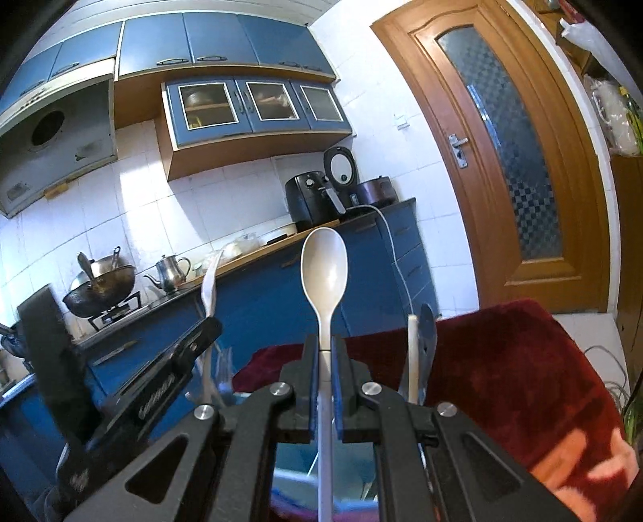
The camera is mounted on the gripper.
I'd like the distance from the camera to the point at (358, 276). (in millimeters)
Answer: 1012
From the camera's viewpoint, is the point at (461, 128) closer in than the point at (261, 174)?
Answer: Yes
Need the closer of the point at (279, 251) and the point at (487, 283) to the camera.
Answer: point at (279, 251)
camera to the point at (218, 189) distance pls
(in millimeters)
Answer: 1146
Report the depth value at the point at (302, 68). (in millimeters)
Answer: 1047
